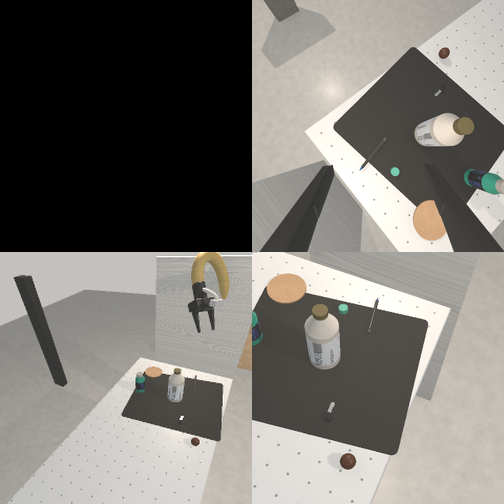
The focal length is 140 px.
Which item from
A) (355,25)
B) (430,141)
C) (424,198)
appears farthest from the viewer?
(355,25)

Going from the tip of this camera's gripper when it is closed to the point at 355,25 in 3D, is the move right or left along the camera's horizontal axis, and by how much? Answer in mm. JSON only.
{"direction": "left", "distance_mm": 234}

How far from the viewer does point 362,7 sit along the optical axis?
1.504 meters

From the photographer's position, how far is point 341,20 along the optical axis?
1457 millimetres

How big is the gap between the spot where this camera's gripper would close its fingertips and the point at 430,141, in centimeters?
24.0

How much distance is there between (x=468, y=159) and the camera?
39.5 centimetres

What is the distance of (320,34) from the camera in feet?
4.640

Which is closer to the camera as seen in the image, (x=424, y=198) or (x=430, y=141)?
(x=430, y=141)

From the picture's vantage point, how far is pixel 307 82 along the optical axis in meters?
1.330

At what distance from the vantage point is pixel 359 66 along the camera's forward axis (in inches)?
55.12

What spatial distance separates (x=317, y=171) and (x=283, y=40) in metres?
1.317

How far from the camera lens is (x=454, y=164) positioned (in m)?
0.389

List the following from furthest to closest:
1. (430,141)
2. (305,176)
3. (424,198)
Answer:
(305,176), (424,198), (430,141)

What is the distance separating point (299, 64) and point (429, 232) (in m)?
1.592

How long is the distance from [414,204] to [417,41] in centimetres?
161.9

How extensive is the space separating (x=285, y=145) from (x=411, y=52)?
1.280 metres

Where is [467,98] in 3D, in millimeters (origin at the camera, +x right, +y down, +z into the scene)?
(270, -83, 423)

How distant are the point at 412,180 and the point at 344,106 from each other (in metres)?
0.271

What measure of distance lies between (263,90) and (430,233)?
1.617m

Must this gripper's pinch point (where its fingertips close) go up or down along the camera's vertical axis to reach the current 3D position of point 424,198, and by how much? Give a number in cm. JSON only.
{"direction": "down", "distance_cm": 15.9}

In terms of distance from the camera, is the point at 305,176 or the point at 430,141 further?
the point at 305,176

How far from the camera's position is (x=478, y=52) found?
453 mm

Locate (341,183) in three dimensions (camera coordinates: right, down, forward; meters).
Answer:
(-0.317, 0.500, 1.214)

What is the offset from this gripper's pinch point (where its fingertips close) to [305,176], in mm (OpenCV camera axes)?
(-403, 249, 677)

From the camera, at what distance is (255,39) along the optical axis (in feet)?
4.415

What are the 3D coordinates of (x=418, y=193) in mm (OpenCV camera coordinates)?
(107, 178, 369)
